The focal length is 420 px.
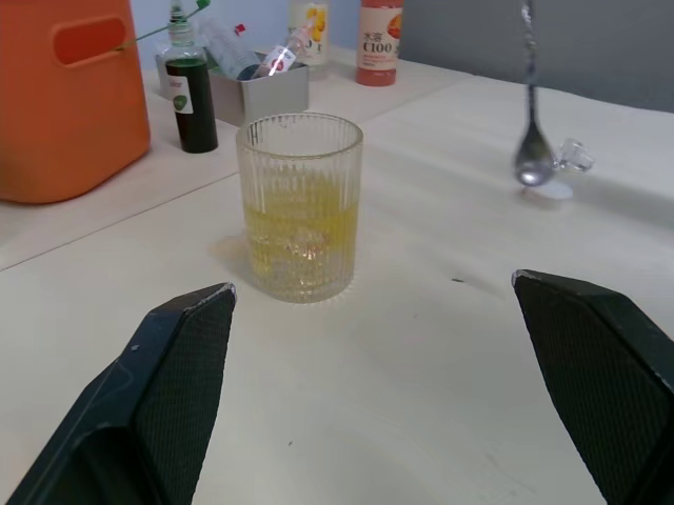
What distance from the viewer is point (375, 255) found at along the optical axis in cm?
29.3

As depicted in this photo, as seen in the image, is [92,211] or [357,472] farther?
[92,211]

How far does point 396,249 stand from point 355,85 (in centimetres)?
41.8

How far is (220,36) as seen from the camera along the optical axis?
516 millimetres

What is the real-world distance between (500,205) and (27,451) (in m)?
0.343

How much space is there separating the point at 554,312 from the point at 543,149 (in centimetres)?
28.5

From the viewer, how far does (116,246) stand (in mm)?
295

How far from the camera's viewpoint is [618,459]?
65mm

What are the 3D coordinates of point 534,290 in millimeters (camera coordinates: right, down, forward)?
(44, 9, 92)

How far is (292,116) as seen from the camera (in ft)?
0.825

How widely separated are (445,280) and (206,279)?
0.505 ft

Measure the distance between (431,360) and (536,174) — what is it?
0.692 feet

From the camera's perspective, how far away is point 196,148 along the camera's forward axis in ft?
1.362

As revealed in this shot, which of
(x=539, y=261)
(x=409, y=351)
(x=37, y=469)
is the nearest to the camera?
(x=37, y=469)

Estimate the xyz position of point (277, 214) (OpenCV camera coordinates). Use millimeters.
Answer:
(-32, -20, 221)

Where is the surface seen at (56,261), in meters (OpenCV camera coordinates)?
(-0.191, 0.006, 0.280)

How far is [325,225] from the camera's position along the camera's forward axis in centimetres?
22.6

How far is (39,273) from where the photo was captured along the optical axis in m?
0.269

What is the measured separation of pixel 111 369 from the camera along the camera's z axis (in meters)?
0.063

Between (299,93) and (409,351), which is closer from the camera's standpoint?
(409,351)

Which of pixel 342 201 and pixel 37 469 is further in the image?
pixel 342 201

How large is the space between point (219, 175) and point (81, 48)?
14.0 centimetres

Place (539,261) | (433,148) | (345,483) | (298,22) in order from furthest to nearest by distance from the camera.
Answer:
(298,22), (433,148), (539,261), (345,483)
